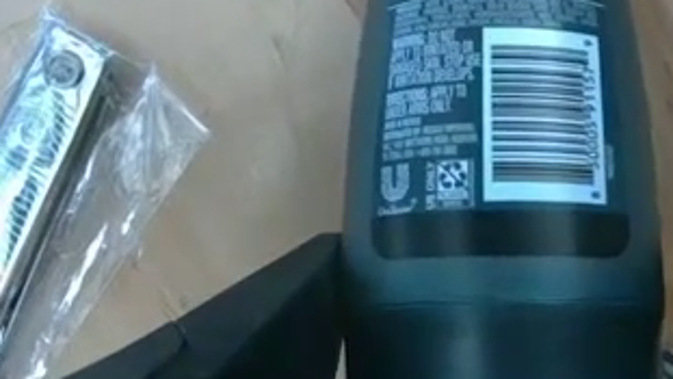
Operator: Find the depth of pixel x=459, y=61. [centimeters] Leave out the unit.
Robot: 8.7
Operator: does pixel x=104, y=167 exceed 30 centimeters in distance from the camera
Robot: no
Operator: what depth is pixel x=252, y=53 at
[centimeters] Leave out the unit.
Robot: 12.1
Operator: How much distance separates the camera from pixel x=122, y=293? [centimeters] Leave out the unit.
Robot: 13.4
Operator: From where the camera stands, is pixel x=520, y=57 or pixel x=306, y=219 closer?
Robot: pixel x=520, y=57
